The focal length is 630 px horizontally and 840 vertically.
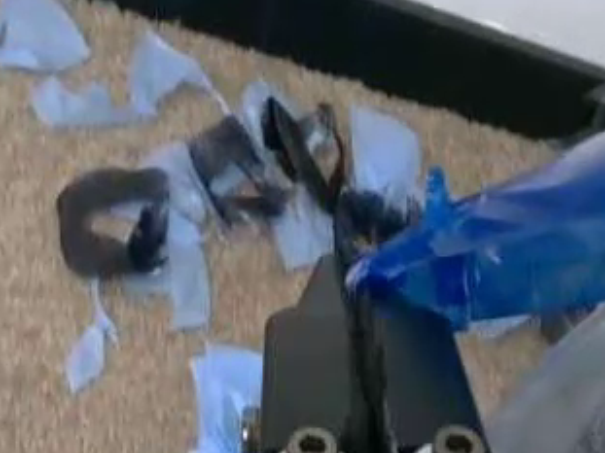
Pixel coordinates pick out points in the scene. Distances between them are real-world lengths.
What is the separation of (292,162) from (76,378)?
14.8 cm

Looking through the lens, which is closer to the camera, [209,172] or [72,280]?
[72,280]

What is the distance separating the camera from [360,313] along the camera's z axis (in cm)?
11.6

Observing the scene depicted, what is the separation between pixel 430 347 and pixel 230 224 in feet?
0.751

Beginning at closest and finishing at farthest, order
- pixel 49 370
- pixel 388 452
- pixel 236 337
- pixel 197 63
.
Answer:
pixel 388 452
pixel 49 370
pixel 236 337
pixel 197 63

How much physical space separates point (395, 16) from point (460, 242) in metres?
0.305

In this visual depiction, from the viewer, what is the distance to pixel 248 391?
279 mm

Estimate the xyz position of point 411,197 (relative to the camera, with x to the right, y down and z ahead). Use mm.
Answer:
(62, -12, 364)

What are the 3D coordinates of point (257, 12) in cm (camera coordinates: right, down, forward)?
(-2.7, -9.7, 39.1)

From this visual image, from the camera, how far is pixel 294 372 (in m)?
0.103

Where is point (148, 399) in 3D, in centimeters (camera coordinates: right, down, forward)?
(-6.7, 5.6, 26.9)

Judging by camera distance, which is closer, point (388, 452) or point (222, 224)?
point (388, 452)

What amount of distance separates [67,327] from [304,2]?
0.674ft

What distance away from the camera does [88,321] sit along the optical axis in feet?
0.917

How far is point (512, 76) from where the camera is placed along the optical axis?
0.418 metres

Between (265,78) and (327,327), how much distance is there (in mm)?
292

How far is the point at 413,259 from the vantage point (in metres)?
0.114

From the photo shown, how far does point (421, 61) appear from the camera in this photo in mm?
410

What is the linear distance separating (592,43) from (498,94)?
0.200ft

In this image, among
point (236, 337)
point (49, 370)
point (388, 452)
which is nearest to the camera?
point (388, 452)

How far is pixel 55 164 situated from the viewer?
12.55 inches

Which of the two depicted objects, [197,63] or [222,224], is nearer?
[222,224]

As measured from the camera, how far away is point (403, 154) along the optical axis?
37.5cm
